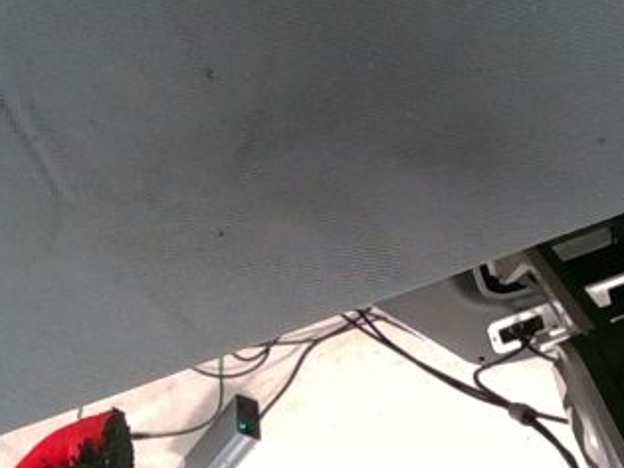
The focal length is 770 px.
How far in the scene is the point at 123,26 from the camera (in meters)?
0.178

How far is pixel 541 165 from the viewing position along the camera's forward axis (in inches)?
8.26

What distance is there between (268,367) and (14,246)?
1217mm

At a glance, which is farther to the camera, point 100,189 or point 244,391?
point 244,391

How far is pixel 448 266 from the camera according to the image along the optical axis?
225 millimetres

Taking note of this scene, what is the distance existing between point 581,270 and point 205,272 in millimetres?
661

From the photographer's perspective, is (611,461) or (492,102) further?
(611,461)

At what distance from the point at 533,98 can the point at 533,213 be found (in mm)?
36

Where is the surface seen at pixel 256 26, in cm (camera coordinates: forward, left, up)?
(18.1, 1.3, 4.8)

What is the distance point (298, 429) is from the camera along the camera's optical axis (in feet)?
4.896

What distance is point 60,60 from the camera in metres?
0.181

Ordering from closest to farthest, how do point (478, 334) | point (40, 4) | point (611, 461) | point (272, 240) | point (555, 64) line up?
point (40, 4) → point (555, 64) → point (272, 240) → point (611, 461) → point (478, 334)

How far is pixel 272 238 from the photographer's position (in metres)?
0.214

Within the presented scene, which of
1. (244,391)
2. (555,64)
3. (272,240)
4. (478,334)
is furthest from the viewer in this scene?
(244,391)

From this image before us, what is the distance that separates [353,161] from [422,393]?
1326 mm

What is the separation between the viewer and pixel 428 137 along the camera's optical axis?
20.2cm

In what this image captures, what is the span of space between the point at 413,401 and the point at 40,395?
4.285 ft

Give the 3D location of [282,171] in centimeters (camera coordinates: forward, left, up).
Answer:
(20.3, 0.8, 1.6)

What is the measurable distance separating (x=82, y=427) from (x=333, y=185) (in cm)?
12.9

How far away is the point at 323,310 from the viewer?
0.752 feet

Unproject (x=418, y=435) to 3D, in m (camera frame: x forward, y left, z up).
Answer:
(1.532, -0.216, -0.407)

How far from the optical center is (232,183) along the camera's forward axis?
20.3 centimetres

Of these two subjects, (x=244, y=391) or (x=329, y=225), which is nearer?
(x=329, y=225)
